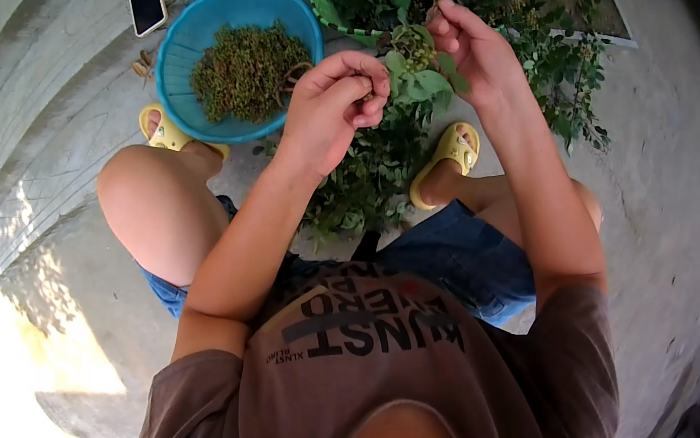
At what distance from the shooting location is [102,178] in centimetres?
26.5

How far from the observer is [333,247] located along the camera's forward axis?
0.850m

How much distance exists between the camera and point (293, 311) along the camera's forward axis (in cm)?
29.2

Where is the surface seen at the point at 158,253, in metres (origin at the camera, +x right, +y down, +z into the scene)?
(-0.225, 0.034, 0.315)

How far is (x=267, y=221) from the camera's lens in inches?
11.36

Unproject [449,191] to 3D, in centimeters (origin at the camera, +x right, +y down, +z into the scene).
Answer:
(22.1, -6.4, 67.1)

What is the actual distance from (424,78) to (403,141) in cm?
47.6

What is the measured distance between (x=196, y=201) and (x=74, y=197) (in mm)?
768

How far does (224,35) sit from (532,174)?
2.170ft

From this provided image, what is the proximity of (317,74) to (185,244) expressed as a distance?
23.9 cm

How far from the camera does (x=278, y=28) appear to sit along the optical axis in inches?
23.04

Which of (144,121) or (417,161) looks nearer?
(144,121)

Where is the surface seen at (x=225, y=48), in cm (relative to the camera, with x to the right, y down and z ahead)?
(-26.1, -39.2, 57.9)

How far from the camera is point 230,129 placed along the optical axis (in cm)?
60.6

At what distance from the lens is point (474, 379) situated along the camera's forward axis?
8.77 inches

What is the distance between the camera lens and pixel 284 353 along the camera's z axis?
235 millimetres

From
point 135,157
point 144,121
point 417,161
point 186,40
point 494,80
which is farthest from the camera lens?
point 417,161

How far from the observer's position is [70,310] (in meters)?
0.964

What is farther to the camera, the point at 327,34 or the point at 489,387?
the point at 327,34

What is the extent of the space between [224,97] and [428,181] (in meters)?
0.517

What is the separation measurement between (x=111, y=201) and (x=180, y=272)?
12.5 centimetres

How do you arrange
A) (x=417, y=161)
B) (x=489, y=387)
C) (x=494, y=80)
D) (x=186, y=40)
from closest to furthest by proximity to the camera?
(x=489, y=387) → (x=494, y=80) → (x=186, y=40) → (x=417, y=161)

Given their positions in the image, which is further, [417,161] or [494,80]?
[417,161]
